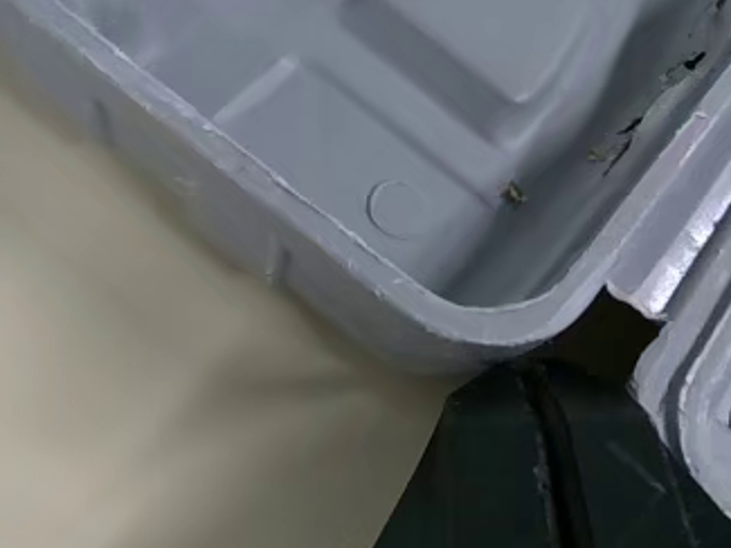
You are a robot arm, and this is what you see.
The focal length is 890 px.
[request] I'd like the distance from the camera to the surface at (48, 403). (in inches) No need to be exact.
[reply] 4
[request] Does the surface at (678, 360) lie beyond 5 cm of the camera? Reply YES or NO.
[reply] YES
